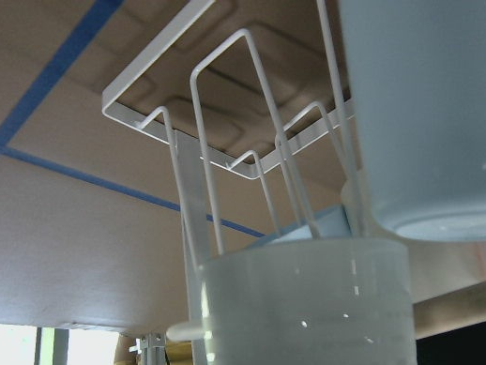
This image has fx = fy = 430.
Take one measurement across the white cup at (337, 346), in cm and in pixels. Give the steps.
True span: about 5.9 cm
Edge pixels: (207, 354), (413, 342)
Span in the image = sqrt((413 - 207)^2 + (354 - 342)^2) = 206 px
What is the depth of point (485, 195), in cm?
9.5
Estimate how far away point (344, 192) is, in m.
0.260
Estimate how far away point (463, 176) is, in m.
0.095
